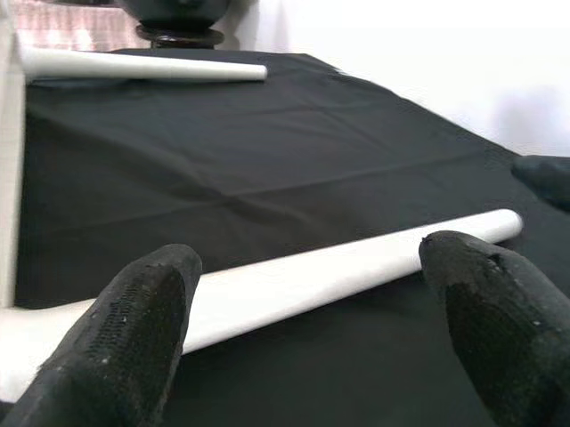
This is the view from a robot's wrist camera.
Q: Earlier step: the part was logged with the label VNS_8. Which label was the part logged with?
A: The part was logged with the label VNS_8.
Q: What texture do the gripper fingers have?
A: The dark fingers have a rough, finely ridged, mesh-like texture.
Q: Need the camera-distance difference: the spot at pixel column 125, row 130 minus the spot at pixel column 201, row 210. Report lengths in centimeters. Format: JSON
A: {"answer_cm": 10.3}
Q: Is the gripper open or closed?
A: Open, fingers spread apart.
Q: camera to the leg seen at column 339, row 271 distance pls
Report lengths in centimeters. Format: JSON
A: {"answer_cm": 22.3}
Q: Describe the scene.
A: White rod-like pieces lie on a slightly creased black cloth, one running across the front and another near the back. Two dark gripper fingers reach in from the bottom corners. A dark, rounded object on a base stands at the top, with a pale wall to the right.
